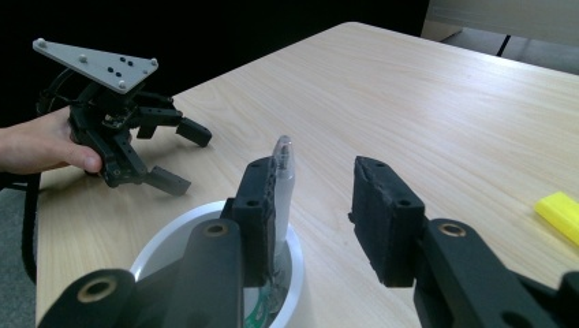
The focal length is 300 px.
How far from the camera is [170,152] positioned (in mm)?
381

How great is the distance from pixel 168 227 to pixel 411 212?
13.7 cm

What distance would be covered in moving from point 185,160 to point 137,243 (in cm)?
11.6

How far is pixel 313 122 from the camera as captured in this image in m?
0.376

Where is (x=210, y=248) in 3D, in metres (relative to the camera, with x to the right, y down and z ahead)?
(-0.017, 0.018, 0.063)

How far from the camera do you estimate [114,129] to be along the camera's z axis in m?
0.286

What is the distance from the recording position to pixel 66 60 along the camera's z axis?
0.764 feet

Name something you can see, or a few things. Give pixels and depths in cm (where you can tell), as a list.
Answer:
- clear pen (283, 170)
- cup (164, 239): 16.1 cm

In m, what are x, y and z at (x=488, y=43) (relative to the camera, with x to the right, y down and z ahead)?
(1.218, -0.741, 1.791)

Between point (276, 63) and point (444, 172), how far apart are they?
0.353 meters

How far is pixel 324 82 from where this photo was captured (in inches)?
17.53

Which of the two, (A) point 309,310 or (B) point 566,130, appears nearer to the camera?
(A) point 309,310

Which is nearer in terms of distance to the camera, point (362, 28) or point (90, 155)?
point (90, 155)

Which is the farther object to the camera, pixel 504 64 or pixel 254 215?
pixel 504 64

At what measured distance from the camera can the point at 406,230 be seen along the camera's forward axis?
0.246 feet

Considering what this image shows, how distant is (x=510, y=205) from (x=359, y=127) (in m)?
0.166

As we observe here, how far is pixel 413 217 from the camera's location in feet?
0.242

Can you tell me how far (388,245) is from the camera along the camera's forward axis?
77mm
